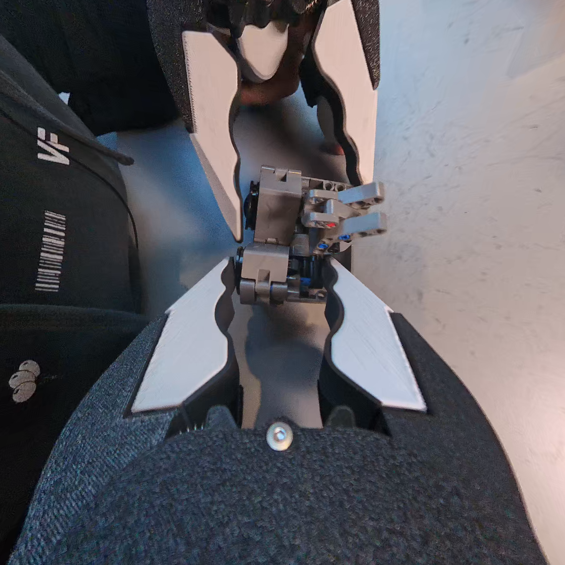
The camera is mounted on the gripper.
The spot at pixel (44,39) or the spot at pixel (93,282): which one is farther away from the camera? the spot at pixel (44,39)
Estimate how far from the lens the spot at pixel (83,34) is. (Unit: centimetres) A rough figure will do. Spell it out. twenty-one centimetres
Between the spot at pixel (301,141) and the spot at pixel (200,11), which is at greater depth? the spot at pixel (301,141)
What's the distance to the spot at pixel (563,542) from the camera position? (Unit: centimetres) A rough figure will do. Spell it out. eleven centimetres
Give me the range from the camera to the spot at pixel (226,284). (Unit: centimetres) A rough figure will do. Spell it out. eleven centimetres
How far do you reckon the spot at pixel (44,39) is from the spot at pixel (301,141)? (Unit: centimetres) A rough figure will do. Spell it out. twenty-three centimetres
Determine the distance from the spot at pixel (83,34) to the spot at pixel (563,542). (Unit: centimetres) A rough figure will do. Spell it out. forty-six centimetres
